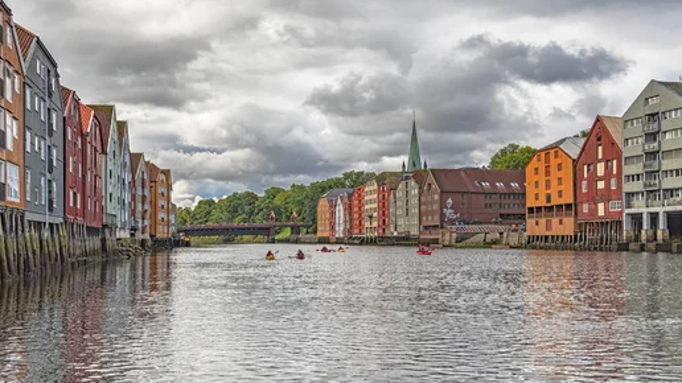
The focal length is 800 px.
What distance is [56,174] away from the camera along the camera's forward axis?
67.6 metres

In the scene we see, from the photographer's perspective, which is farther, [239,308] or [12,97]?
[12,97]

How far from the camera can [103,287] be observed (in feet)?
150

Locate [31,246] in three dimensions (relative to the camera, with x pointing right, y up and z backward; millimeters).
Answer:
(-19821, -3510, -51534)

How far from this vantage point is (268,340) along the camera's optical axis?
946 inches

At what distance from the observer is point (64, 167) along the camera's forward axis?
234ft

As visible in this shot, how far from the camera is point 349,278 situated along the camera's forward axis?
5987cm

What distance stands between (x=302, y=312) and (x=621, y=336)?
13.1m

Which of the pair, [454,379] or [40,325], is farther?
[40,325]

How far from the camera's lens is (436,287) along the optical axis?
47500 millimetres

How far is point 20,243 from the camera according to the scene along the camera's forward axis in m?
49.9

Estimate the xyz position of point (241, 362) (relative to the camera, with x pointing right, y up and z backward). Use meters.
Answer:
(-2.49, -4.28, -20.00)

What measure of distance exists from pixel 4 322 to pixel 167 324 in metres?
5.33

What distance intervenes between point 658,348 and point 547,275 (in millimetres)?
37992

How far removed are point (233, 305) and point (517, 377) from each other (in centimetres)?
1981

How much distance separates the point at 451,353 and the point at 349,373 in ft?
12.6

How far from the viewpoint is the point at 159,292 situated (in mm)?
43486

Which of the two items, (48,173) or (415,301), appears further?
(48,173)

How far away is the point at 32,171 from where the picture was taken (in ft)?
190

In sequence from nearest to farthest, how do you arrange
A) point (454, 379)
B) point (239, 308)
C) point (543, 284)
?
point (454, 379)
point (239, 308)
point (543, 284)

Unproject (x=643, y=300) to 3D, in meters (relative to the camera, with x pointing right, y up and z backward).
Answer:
(13.82, -4.99, -36.22)

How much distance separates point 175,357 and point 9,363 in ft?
12.9

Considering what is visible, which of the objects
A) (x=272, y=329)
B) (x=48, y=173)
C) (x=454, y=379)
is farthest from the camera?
(x=48, y=173)
